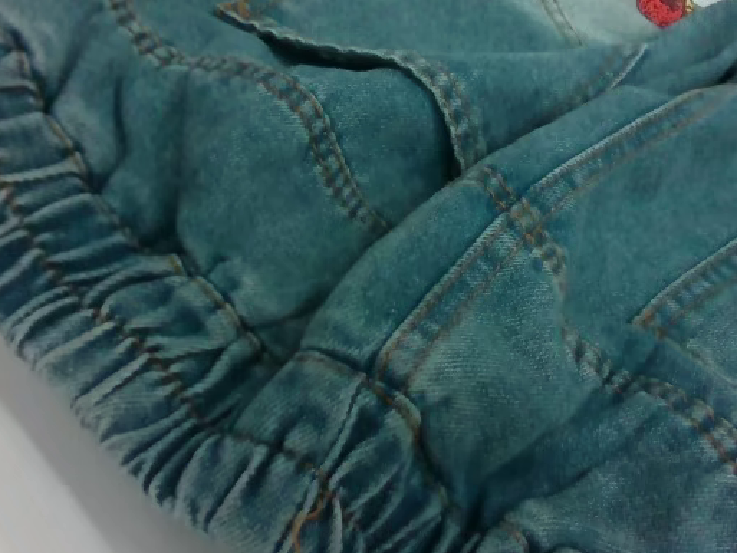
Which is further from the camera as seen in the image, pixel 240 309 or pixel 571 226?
pixel 571 226

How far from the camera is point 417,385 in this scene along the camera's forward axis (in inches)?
8.23

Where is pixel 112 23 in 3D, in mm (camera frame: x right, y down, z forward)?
(-73, -72, 249)

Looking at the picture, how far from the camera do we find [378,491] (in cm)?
19.5

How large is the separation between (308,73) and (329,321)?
79mm

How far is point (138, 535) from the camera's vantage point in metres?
0.192

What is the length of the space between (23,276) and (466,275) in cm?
10.8

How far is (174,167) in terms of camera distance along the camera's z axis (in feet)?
0.759

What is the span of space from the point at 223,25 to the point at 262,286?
9.5 centimetres

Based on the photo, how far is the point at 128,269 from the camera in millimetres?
210

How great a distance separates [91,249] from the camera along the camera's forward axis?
0.679 ft

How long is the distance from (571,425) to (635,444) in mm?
17

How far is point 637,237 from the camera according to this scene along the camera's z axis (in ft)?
0.903

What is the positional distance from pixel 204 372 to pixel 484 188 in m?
0.096

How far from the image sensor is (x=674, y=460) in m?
0.223

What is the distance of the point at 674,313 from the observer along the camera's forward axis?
0.263m

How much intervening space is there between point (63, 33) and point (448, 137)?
114mm

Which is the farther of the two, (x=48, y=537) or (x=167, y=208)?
(x=167, y=208)

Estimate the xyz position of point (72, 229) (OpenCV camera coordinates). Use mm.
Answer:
(-71, -11, 209)

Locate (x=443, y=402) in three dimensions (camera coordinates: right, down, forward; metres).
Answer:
(0.018, 0.031, 0.211)

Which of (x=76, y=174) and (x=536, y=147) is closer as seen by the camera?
(x=76, y=174)
